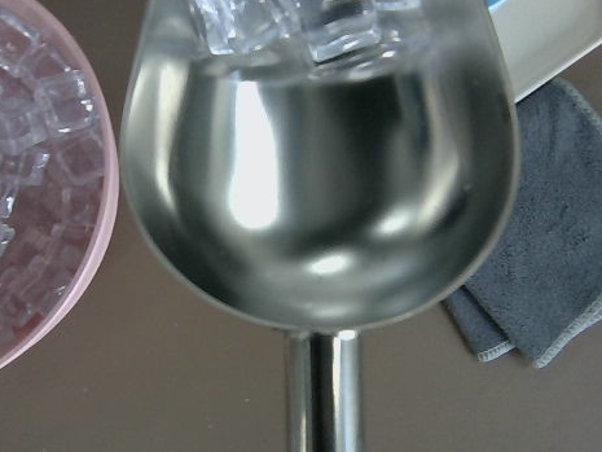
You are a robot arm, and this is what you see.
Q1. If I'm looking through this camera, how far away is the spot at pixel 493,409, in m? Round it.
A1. Roughly 0.34 metres from the viewpoint.

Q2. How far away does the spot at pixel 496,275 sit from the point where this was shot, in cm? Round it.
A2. About 34 centimetres from the camera.

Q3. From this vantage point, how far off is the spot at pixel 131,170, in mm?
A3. 148 millimetres.

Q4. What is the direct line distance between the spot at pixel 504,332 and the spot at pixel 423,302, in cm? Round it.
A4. 21 centimetres

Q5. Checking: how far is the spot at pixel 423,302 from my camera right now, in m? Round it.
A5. About 0.15 metres.

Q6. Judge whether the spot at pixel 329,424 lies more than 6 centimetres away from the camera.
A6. yes

